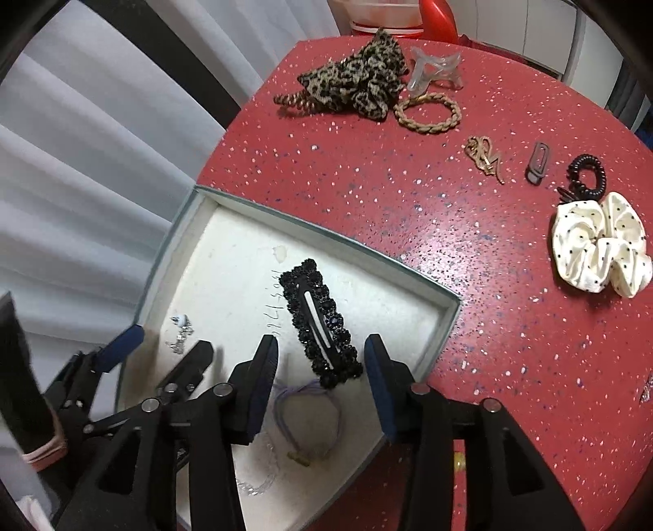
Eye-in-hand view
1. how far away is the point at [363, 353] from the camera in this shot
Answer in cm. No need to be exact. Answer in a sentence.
It's about 14 cm away.
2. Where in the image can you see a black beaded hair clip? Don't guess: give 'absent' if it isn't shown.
[320, 322]
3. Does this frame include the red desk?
Yes
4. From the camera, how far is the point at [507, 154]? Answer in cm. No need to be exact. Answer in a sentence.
That's 14 cm.
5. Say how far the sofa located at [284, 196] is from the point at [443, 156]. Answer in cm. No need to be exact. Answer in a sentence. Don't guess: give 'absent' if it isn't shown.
absent
